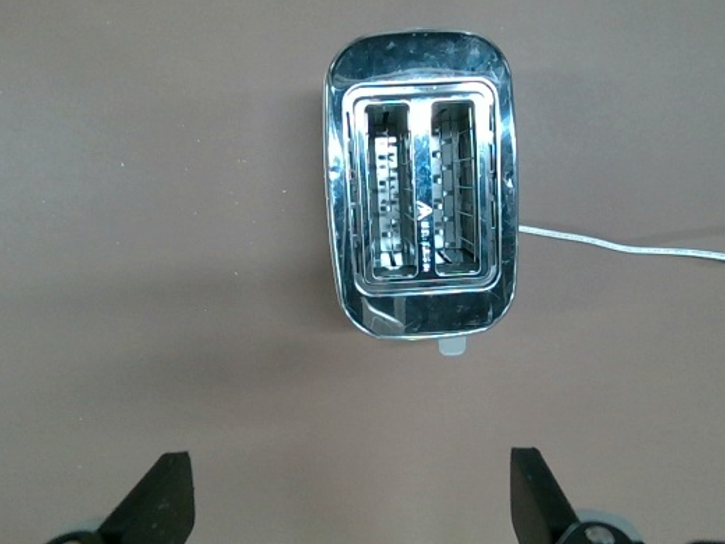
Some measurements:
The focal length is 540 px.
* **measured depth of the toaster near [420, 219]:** 43.3 cm
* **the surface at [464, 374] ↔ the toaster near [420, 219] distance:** 27.9 cm
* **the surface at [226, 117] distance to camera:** 59.9 cm
